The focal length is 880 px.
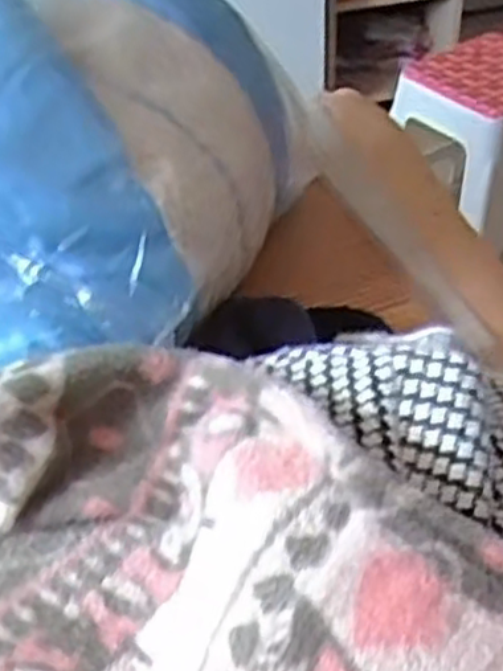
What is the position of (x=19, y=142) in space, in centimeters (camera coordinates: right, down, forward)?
(-15.8, -12.8, 63.5)

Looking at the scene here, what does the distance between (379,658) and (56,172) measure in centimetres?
40.4

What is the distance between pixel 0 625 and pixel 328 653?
0.759 ft

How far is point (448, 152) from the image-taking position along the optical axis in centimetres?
185.6

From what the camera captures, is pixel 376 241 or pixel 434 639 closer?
pixel 434 639

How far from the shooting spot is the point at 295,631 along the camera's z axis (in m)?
0.428

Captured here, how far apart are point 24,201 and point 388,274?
0.349 metres

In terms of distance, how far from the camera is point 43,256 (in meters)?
0.634

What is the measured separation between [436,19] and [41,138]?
1757mm

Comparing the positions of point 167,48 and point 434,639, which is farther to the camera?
point 167,48

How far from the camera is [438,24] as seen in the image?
2.211 meters

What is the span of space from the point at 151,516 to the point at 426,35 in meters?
1.892

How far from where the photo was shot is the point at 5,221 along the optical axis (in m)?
0.629

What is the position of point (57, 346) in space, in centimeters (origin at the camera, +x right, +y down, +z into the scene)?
(-13.9, 1.0, 64.5)

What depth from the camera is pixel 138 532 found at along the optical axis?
1.935 ft

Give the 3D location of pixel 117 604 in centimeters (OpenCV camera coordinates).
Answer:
(-8.6, 17.2, 54.9)

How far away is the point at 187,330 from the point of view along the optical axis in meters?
0.701

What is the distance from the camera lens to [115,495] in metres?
0.602

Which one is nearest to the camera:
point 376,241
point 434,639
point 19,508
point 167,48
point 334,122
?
point 434,639

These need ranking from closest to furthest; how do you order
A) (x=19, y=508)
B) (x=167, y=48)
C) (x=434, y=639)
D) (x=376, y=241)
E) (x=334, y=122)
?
1. (x=434, y=639)
2. (x=19, y=508)
3. (x=167, y=48)
4. (x=376, y=241)
5. (x=334, y=122)

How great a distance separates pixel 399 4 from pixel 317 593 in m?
1.876

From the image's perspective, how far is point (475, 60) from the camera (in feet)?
5.476

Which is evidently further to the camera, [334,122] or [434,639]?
[334,122]
